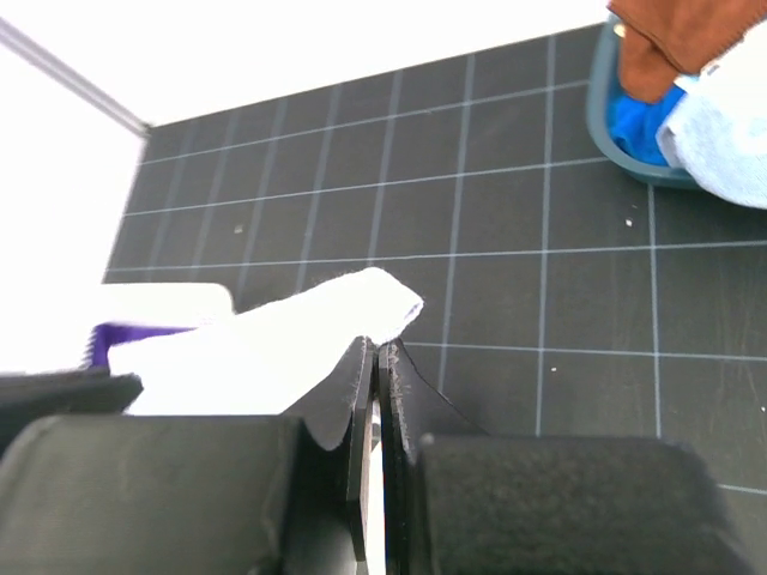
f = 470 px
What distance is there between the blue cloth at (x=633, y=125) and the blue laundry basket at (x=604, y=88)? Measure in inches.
Roughly 1.9 inches
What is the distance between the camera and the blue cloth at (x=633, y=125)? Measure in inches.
Roughly 18.3 inches
